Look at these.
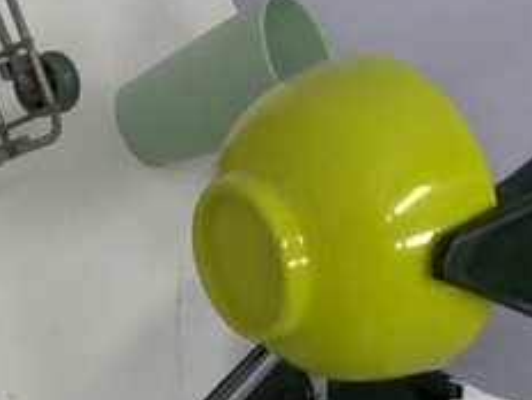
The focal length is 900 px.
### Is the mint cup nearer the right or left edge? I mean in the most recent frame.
left

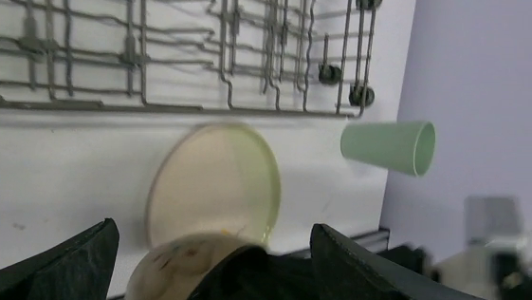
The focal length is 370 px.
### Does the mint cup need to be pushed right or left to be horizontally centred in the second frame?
left

